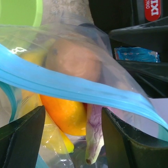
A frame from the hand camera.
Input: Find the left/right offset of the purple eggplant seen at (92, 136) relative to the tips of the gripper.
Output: right by 2.1 centimetres
